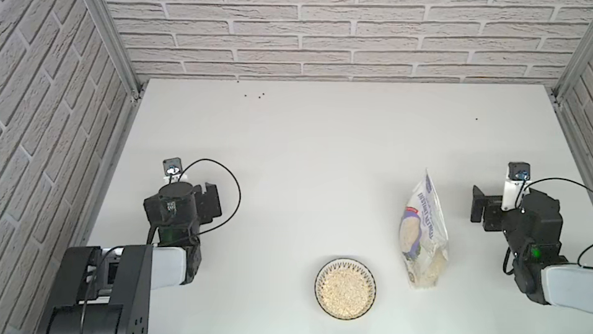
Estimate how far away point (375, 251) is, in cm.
94.5
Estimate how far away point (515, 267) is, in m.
0.720
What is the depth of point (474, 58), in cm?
118.5
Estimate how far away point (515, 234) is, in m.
0.781
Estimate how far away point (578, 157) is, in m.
1.116
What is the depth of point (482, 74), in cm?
122.8
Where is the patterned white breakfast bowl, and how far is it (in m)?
(345, 288), 0.830 m
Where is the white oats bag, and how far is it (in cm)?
(423, 233), 81.2 cm
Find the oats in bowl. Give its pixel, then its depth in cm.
(345, 290), 82.8 cm
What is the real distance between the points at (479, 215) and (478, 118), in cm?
37.0
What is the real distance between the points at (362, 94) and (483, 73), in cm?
33.5
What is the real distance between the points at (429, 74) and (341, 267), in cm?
60.8
